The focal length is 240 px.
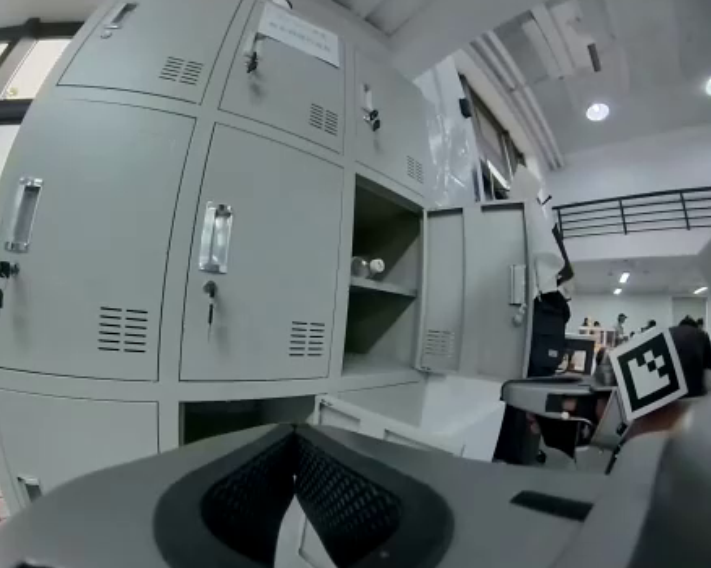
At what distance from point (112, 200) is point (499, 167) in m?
4.79

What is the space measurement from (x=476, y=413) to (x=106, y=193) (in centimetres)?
100.1

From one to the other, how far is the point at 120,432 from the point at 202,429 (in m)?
0.38

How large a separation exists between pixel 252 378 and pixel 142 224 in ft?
0.94

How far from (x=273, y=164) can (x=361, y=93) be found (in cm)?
36.3

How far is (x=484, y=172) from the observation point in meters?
2.95

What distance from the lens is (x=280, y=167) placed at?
0.40m

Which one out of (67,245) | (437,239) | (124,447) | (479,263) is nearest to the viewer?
(67,245)

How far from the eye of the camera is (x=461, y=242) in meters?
0.62

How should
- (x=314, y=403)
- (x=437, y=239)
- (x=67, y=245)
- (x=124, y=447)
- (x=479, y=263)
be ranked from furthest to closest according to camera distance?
(x=437, y=239) → (x=479, y=263) → (x=314, y=403) → (x=124, y=447) → (x=67, y=245)

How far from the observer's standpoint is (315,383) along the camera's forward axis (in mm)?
417

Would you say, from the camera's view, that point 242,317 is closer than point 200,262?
No

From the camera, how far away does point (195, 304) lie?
295 mm

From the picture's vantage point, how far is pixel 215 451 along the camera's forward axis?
6.7 cm

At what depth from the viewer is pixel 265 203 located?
37.6cm

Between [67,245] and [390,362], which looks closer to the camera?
[67,245]

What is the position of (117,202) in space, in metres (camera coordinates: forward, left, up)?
(0.228, 0.313, 0.124)

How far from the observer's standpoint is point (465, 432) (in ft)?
2.02

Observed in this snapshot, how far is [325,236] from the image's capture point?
45.0 cm

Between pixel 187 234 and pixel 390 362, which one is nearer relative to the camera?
pixel 187 234

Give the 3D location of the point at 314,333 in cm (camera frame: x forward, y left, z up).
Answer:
(42.1, 7.1, -8.7)

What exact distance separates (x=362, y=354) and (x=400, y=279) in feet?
0.90

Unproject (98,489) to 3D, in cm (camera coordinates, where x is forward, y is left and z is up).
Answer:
(3.0, 6.7, -5.8)
